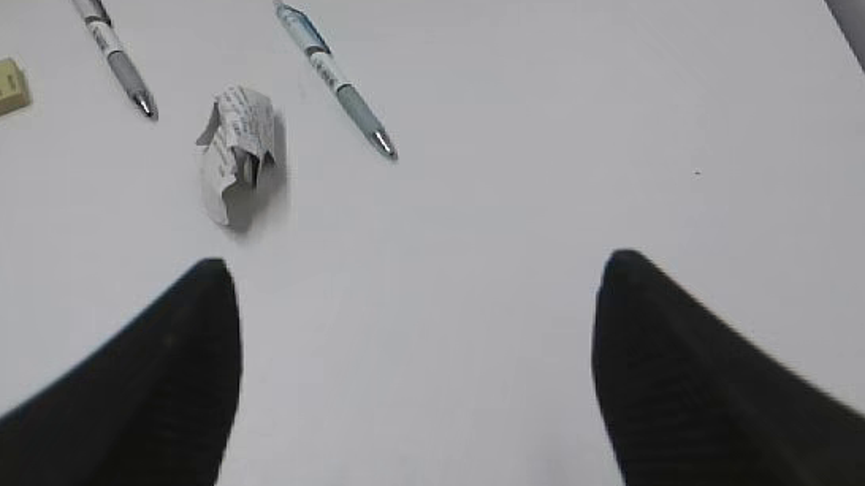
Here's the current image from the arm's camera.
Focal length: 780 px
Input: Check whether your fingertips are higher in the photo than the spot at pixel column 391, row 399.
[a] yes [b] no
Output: [a]
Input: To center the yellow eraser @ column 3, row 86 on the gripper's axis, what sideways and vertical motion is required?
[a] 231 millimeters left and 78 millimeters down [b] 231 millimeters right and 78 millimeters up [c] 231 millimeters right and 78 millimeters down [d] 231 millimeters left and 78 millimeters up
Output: [a]
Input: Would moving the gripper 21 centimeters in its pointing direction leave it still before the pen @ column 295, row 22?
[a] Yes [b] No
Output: [a]
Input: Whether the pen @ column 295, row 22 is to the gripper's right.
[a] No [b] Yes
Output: [a]
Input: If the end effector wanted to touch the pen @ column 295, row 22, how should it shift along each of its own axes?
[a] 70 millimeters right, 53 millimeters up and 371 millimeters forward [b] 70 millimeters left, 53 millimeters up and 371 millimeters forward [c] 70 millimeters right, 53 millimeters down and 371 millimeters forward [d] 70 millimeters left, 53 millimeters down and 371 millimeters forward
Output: [d]
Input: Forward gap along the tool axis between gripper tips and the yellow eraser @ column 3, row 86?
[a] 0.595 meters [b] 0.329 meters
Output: [b]
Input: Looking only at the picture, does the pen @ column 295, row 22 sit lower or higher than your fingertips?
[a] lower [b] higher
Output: [b]
